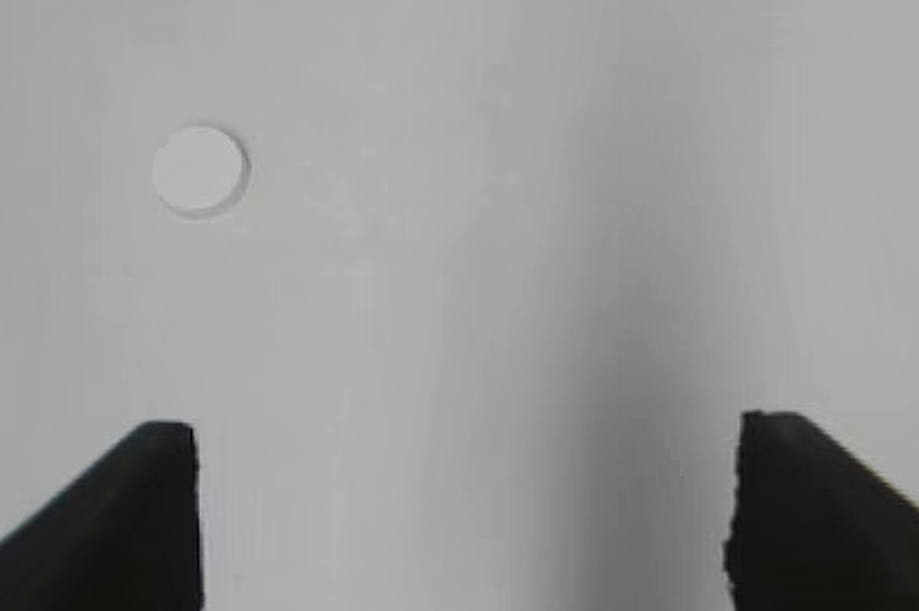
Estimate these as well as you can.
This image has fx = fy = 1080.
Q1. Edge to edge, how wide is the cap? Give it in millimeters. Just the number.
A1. 43

